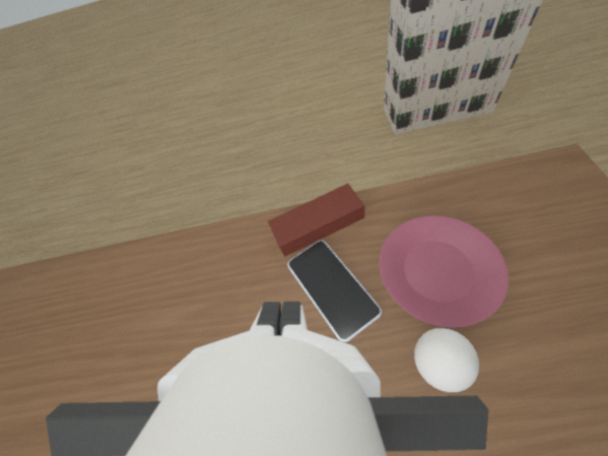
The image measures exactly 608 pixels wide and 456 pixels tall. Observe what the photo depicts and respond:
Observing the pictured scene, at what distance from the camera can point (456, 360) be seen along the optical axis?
12.29 inches

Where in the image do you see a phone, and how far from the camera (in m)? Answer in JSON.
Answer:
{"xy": [334, 290], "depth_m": 0.432}

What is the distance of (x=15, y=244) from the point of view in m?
1.737

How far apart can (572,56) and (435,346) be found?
228.7 cm

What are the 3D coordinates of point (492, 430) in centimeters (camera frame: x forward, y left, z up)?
(33.0, -20.8, -22.3)

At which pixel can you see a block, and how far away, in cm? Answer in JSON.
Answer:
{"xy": [317, 219], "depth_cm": 46.2}

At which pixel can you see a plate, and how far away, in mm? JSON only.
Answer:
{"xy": [444, 271], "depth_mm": 422}

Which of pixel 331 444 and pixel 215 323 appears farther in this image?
pixel 215 323

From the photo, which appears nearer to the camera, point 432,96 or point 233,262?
point 233,262

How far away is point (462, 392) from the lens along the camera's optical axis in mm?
352

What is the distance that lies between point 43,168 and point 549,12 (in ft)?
11.886

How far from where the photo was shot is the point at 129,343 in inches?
17.88

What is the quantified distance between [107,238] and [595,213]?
1.941 metres

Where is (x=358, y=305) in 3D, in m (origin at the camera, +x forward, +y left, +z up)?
(0.415, -0.076, -0.108)

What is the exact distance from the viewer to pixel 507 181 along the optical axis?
1.581ft

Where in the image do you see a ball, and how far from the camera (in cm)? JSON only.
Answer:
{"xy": [447, 360], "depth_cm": 31.4}

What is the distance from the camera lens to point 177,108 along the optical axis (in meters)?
2.155

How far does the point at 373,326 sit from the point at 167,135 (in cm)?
205.2

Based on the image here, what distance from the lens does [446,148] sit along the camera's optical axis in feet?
5.053

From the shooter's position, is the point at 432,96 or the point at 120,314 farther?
the point at 432,96

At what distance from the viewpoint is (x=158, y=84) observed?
236.7 cm
